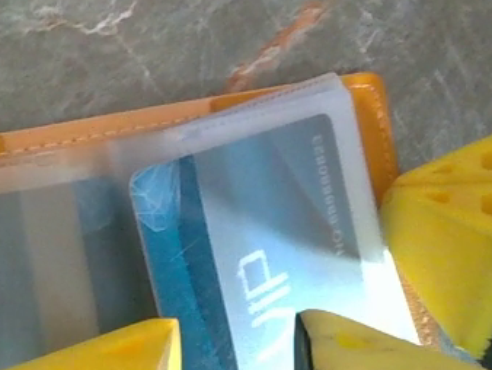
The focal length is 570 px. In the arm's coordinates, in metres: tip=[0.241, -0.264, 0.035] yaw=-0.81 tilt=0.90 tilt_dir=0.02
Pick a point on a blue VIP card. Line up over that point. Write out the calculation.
Blue VIP card: at (248, 232)
Going straight down, the gripper lands at: (195, 333)
Error right in the picture ≈ 0.011 m
Error up in the picture ≈ 0.017 m
Picture right, in the arm's axes = (cos(yaw), sin(yaw)) = (cos(-0.81), sin(-0.81)) = (0.689, -0.724)
Picture up, in the arm's axes = (-sin(yaw), cos(yaw)) = (0.724, 0.689)
Move = error right × picture right + error up × picture up = 0.011 × (0.689, -0.724) + 0.017 × (0.724, 0.689) = (0.020, 0.004) m
Target = tip + move = (0.241, -0.264) + (0.020, 0.004) = (0.261, -0.260) m
Length of the move = √(0.020² + 0.004²) = 0.02040 m
Lined up before the move (within 0.02 m)? 0.02040 ≥ 0.02, so no
